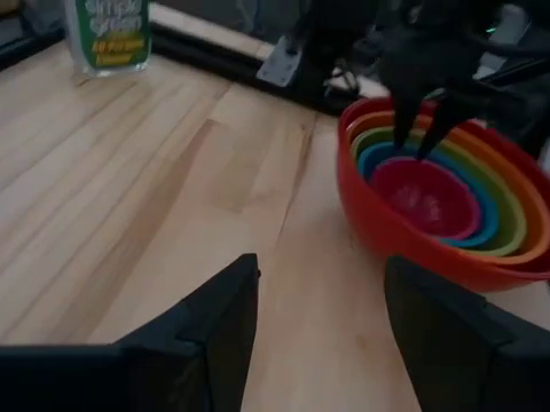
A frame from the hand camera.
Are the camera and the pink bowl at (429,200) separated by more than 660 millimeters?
no
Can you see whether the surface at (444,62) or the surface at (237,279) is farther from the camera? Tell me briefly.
It's the surface at (444,62).
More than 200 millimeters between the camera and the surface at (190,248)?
yes
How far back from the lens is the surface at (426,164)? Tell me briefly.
I'd estimate 424 millimeters.
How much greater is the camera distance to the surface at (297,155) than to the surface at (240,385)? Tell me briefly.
Around 414 millimeters deeper.
